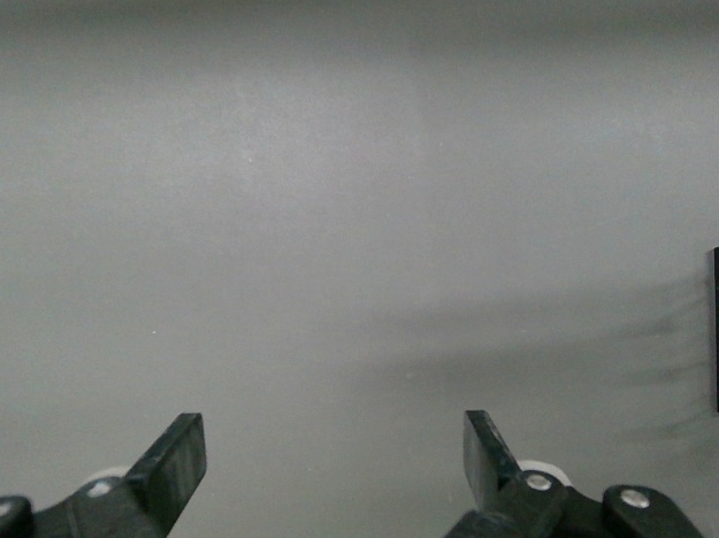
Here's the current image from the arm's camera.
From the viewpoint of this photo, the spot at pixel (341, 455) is 58.8 cm away.
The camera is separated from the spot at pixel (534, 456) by 58.9 cm.
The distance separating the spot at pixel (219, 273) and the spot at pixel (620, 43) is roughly 55.6 cm.
